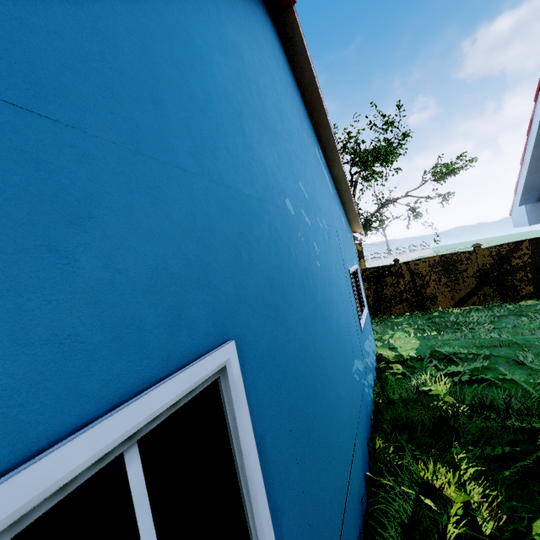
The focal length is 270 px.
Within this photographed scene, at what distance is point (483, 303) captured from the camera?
11.0 m

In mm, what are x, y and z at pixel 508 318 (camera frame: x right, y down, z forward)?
(8021, 1633, 9086)

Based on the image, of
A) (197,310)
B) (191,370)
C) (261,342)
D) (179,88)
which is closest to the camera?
(191,370)

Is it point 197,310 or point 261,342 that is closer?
point 197,310

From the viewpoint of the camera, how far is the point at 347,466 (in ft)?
9.83

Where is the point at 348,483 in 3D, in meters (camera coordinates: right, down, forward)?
(0.84, 2.29, 2.90)

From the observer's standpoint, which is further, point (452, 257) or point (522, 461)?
point (452, 257)

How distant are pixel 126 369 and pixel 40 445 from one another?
265 mm

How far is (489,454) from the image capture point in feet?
13.0

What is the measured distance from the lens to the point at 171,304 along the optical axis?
1.11 meters

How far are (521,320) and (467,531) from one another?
27.3 ft

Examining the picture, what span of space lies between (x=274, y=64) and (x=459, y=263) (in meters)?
11.5

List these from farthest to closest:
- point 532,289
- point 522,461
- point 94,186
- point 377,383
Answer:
point 532,289 → point 377,383 → point 522,461 → point 94,186

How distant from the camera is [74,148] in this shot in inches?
33.8

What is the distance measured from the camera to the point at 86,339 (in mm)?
785

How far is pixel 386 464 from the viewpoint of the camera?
4.05 metres

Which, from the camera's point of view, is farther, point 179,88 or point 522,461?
point 522,461

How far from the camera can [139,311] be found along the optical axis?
0.96 metres

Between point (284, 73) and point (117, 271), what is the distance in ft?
13.5

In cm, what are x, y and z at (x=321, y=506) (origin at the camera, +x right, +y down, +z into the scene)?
(41, 187, 213)

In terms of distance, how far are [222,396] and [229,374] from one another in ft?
0.35

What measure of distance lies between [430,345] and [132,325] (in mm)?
9287

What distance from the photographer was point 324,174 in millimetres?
5414
